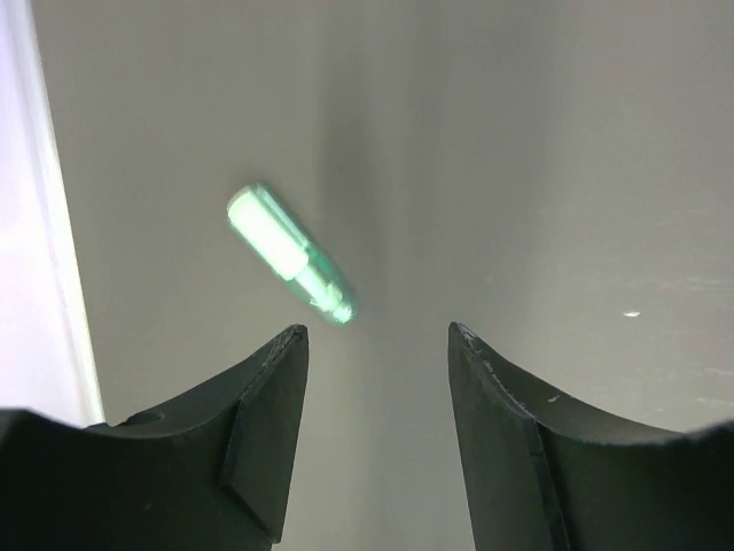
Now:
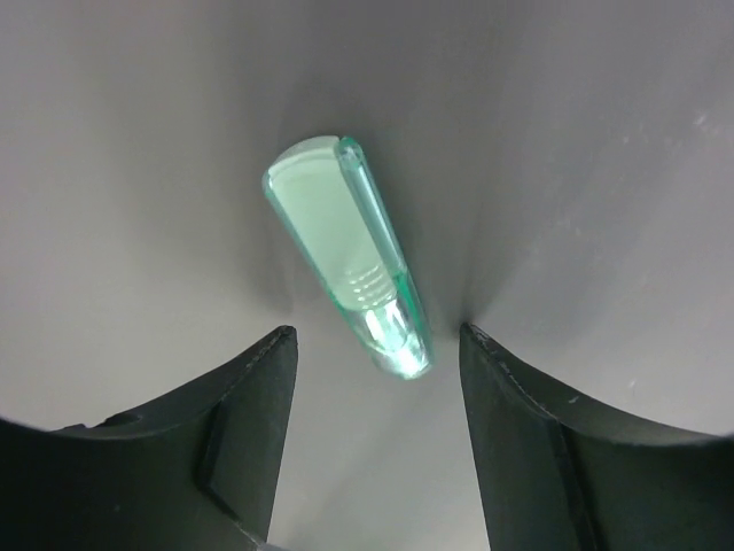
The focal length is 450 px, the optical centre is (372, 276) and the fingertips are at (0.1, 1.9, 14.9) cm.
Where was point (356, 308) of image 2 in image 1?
[291, 275]
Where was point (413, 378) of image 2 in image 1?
[349, 322]
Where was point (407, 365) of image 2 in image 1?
[338, 312]
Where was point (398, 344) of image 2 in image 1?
[323, 295]
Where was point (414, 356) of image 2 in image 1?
[342, 305]
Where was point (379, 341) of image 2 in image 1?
[314, 297]
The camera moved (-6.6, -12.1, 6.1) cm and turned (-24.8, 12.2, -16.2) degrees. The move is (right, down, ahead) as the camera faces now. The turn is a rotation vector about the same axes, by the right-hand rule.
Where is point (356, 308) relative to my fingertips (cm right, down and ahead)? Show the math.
In image 1: (291, 275)
Lens distortion: small
Without the rotation = (291, 275) rotated by (24.8, -12.2, 16.2) degrees = (205, 17)
Disparity in y = 17 - 308 = -291 px
Pixels from centre = 17 - 276 = -259 px
Depth = (focal length * move down - pixels from centre * move ahead) / disparity = (450 * (-12.1) - (-259) * 6.1) / (-291) = (-5445 - (-1579.9)) / (-291) = -3865.1 / (-291) = 13.3 cm
Right of the camera = (x - centre x) * depth / focal length = (356 - 372) * 13.3 / 450 = -0.5 cm
Down from the camera = (y - centre y) * depth / focal length = (308 - 276) * 13.3 / 450 = 0.9 cm
From the fingertips = (right, down, depth) - fingertips = (-0.5, 0.9, 13.3) - (0.1, 1.9, 14.9) = (-0.6, -1.0, -1.6) cm
Between the fingers? no
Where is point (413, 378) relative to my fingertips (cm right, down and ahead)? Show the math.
In image 1: (349, 322)
Lens distortion: small
Without the rotation = (349, 322) rotated by (24.8, -12.2, 16.2) degrees = (262, 97)
Disparity in y = 97 - 378 = -281 px
Pixels from centre = 97 - 276 = -179 px
Depth = (focal length * move down - pixels from centre * move ahead) / disparity = (450 * (-12.1) - (-179) * 6.1) / (-281) = (-5445 - (-1091.9)) / (-281) = -4353.1 / (-281) = 15.5 cm
Right of the camera = (x - centre x) * depth / focal length = (413 - 372) * 15.5 / 450 = 1.4 cm
Down from the camera = (y - centre y) * depth / focal length = (378 - 276) * 15.5 / 450 = 3.5 cm
From the fingertips = (right, down, depth) - fingertips = (1.4, 3.5, 15.5) - (0.1, 1.9, 14.9) = (1.3, 1.6, 0.6) cm
Between the fingers? maybe
